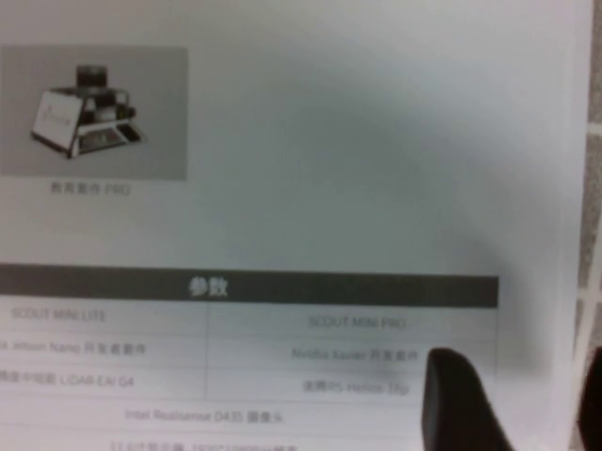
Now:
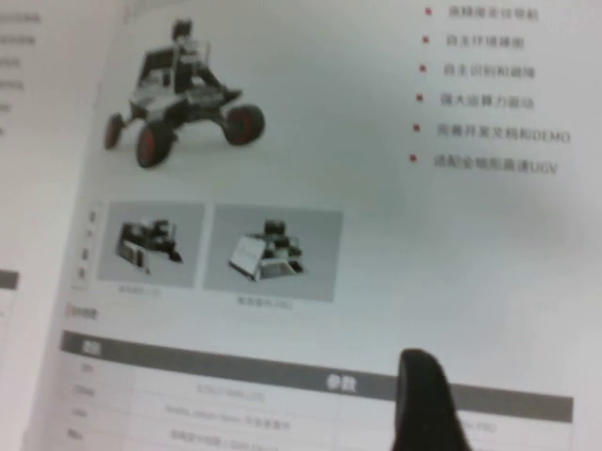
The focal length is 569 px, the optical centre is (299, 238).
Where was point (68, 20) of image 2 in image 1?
out of view
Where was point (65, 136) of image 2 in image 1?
out of view
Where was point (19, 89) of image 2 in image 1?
out of view
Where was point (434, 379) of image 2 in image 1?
on the gripper
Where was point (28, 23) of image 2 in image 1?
out of view
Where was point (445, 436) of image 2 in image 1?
on the gripper
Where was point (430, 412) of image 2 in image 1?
on the gripper
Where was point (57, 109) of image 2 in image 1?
out of view
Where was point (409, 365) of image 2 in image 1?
on the gripper
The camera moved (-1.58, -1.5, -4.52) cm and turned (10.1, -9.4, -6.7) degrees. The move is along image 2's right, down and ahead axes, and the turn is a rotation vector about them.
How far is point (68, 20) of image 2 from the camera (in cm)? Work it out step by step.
In image 1: out of view, so can't triangulate
Depth by eye ≈ 23.7 cm
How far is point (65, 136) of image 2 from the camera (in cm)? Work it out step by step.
In image 1: out of view, so can't triangulate
Depth by eye ≈ 22.5 cm
